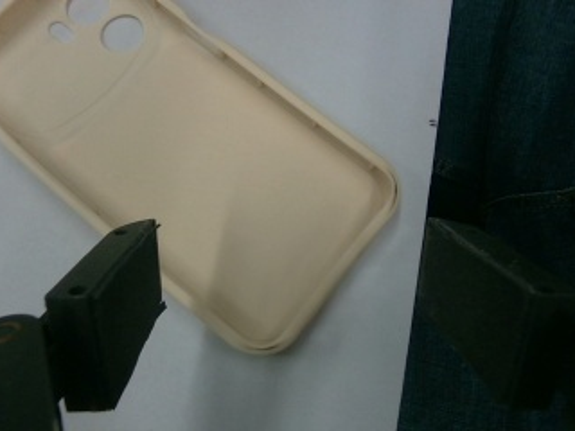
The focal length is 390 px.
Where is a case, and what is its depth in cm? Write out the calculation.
Pixel: (159, 130)
Endpoints: (97, 228), (236, 51)
Size in pixels = sqrt((236 - 97)^2 + (228 - 51)^2) = 225 px
Actual size ≈ 8.7 cm
Distance = focal length * actual size / size in pixels = 390 * 8.7 / 225 = 15.1 cm
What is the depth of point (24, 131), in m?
0.15
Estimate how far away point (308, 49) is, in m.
0.16
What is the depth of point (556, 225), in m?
0.18
